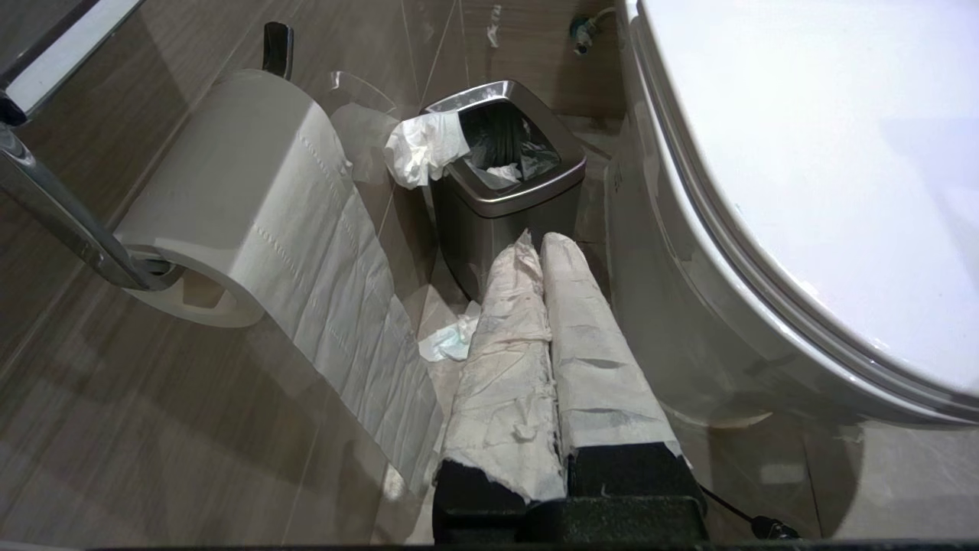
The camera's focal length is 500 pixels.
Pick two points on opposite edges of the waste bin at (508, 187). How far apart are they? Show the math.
Actual size ≈ 22.6 cm
Edges: (432, 199), (583, 177)
Size in the image = √((583 - 432)² + (199 - 177)²) = 153 px
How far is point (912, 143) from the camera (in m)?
0.43
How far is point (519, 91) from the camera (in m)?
0.78
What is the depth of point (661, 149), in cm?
49.5
